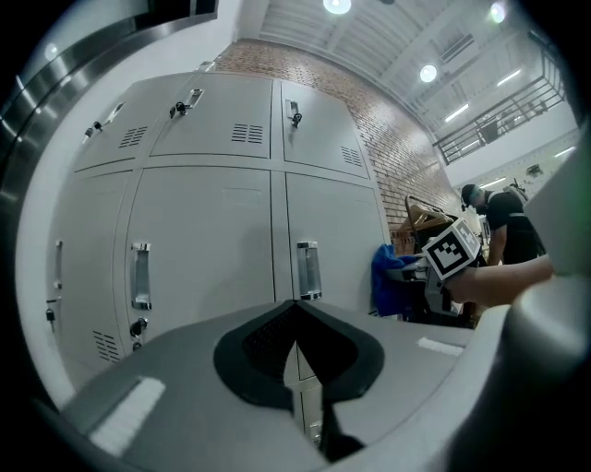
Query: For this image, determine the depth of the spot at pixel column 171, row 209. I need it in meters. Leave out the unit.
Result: 0.187
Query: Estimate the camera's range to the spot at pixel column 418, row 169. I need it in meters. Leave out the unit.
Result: 1.902
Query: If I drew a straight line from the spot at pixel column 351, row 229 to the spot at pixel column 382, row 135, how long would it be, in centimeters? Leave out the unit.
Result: 236.3
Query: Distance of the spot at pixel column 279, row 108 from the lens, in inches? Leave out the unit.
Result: 12.6
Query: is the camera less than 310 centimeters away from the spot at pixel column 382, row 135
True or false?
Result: true
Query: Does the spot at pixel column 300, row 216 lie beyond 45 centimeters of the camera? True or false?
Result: false
